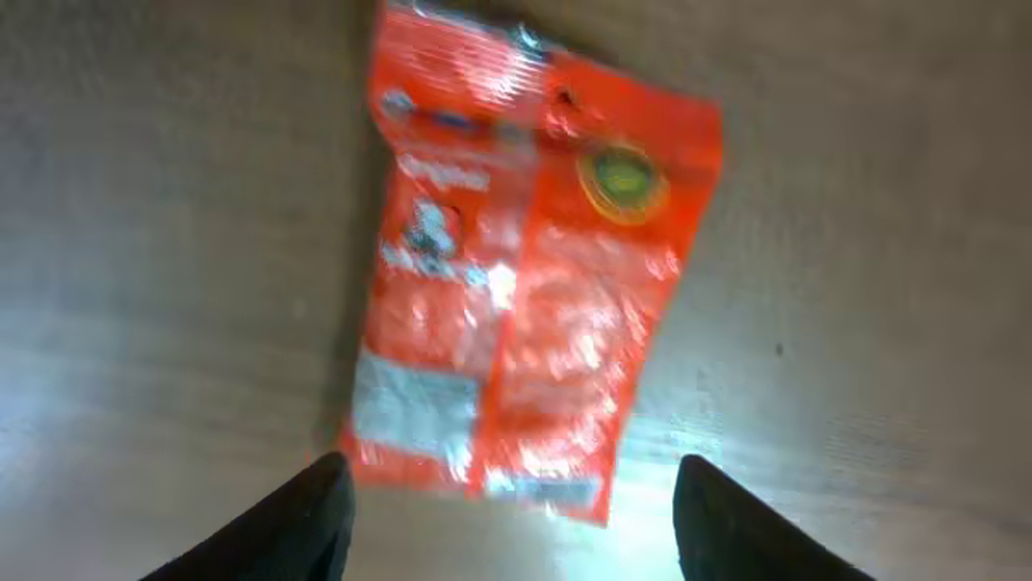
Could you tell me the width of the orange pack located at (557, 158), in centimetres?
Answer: 9.6 cm
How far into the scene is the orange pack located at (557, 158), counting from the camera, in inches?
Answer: 6.1 in
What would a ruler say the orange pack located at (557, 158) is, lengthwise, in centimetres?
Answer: 15.0 cm
